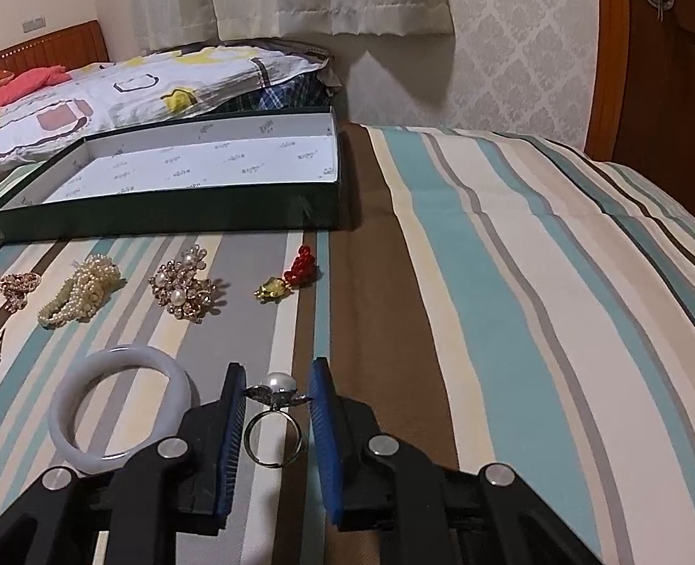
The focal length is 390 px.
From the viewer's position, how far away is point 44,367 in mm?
153

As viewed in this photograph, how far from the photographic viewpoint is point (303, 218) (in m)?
0.256

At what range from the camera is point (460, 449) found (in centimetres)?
13.8

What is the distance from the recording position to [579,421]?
14.5cm

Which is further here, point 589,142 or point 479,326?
point 589,142

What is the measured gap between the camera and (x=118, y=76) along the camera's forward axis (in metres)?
0.855

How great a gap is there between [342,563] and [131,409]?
0.110 m

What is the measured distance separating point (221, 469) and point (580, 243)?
0.957 ft

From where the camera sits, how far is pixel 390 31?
728 millimetres

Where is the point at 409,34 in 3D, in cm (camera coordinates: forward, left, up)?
(71.1, -16.1, 53.8)

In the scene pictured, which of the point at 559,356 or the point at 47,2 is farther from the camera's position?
the point at 47,2

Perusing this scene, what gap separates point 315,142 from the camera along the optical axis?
0.402 meters

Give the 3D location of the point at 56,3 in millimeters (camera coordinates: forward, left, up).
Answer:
(1537, 1889, 1996)

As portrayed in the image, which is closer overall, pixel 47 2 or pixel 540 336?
pixel 540 336

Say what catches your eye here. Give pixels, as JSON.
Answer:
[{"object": "pearl ring", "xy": [275, 414]}]

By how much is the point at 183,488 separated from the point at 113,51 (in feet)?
9.586

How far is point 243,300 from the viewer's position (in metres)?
0.204

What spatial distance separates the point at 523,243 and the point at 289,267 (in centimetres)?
16.6
